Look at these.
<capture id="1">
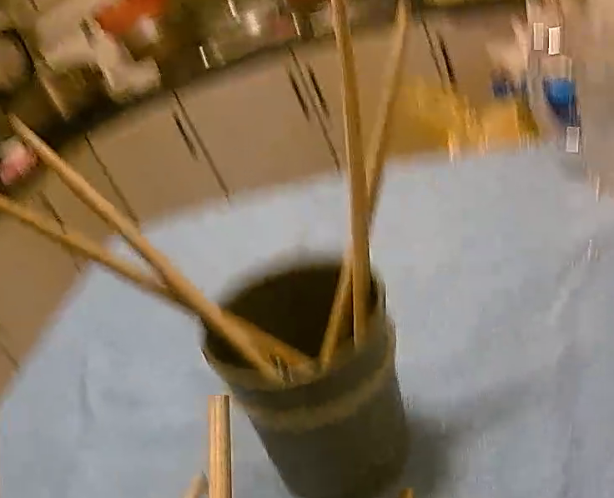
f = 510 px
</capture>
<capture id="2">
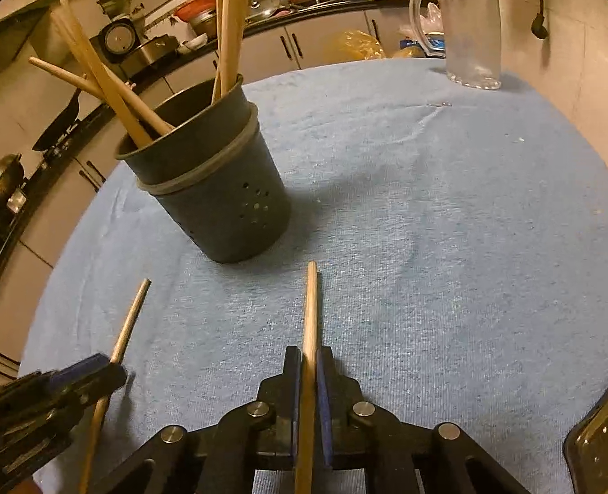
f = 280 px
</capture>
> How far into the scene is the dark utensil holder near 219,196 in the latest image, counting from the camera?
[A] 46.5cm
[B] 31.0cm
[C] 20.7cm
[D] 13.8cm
[D]
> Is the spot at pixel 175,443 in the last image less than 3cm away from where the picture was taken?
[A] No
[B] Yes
[A]
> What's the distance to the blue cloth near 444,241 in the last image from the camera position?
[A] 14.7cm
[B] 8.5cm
[A]
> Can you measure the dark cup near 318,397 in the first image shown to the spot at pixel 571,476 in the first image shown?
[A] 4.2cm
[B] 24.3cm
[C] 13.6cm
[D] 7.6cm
[C]
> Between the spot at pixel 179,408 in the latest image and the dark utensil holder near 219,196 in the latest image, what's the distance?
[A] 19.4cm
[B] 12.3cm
[B]
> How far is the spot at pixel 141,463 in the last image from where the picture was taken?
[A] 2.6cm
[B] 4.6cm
[B]
